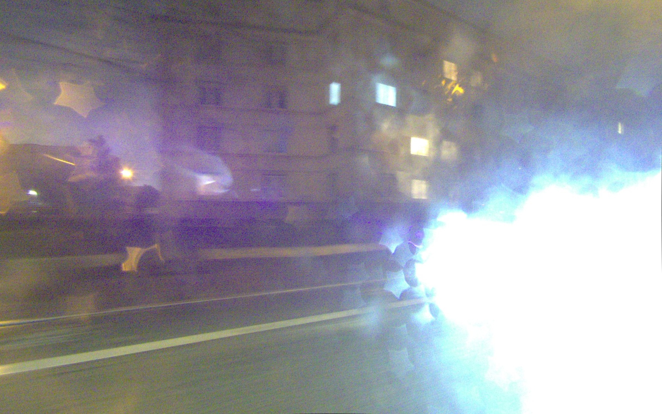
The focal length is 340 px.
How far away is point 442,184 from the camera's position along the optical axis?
25.3 metres

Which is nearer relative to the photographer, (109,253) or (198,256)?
(109,253)

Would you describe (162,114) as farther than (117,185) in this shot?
No

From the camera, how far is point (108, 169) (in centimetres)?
1231

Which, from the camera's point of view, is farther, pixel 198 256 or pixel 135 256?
pixel 198 256

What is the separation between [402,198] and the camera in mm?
23281

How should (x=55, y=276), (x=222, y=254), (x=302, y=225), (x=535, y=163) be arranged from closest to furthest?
(x=55, y=276) < (x=222, y=254) < (x=302, y=225) < (x=535, y=163)

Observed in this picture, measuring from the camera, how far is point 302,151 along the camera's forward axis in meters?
24.0

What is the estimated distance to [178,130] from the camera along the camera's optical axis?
9447 mm

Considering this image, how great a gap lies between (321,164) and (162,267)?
54.0 feet

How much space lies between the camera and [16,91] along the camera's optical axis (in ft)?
23.9

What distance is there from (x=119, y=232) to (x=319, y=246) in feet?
19.5

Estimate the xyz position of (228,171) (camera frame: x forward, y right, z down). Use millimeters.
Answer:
(23195, -7163, -2455)

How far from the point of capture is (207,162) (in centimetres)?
2294

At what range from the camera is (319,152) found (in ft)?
79.0

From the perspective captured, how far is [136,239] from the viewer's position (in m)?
9.07

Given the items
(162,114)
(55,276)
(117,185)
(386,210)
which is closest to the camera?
(55,276)

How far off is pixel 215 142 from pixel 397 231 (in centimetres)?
1528

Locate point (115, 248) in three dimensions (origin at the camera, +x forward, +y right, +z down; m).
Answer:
(8.79, -5.65, 0.98)

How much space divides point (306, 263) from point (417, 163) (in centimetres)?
1650

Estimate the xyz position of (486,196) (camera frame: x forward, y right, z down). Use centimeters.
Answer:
(2815, 1266, -104)

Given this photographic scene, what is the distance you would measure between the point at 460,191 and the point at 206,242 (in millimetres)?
21620

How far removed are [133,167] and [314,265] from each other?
888 cm
